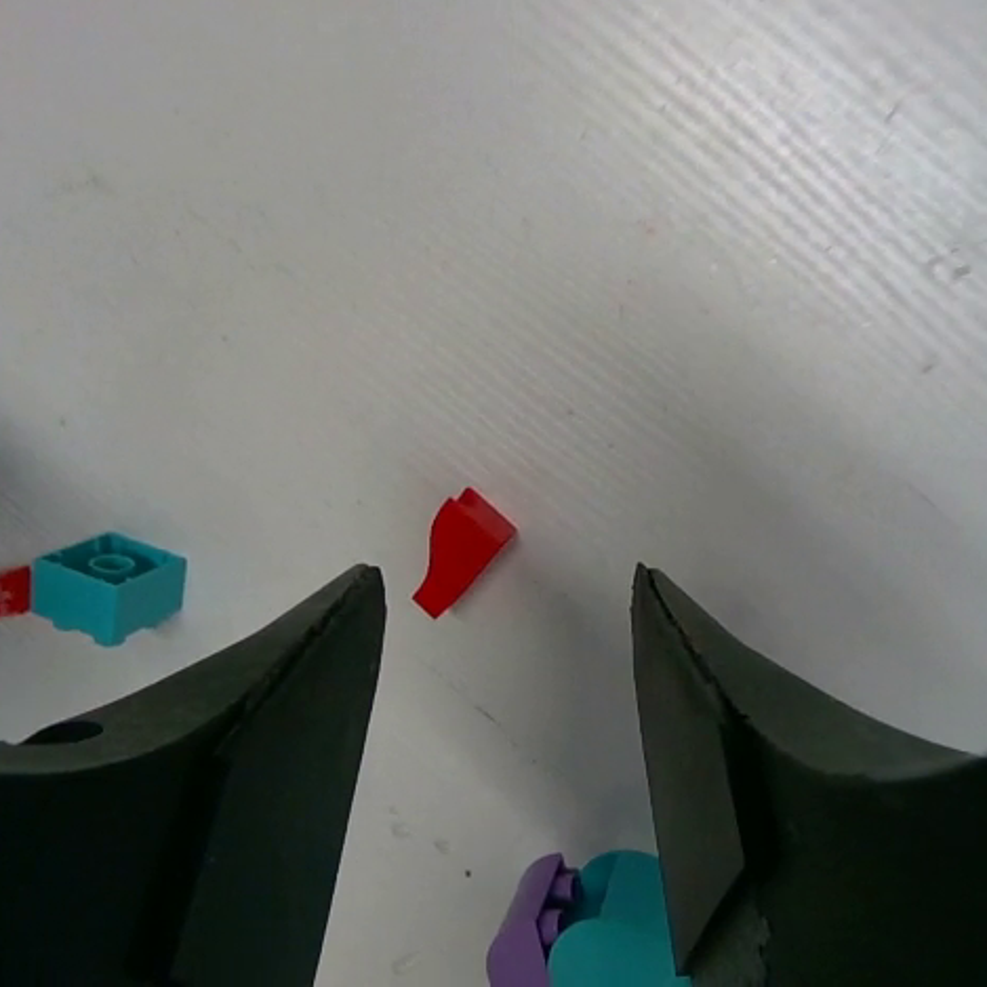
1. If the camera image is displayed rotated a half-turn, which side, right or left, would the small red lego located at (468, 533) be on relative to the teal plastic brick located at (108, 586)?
left
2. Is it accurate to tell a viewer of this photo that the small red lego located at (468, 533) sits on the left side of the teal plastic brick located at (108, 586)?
no
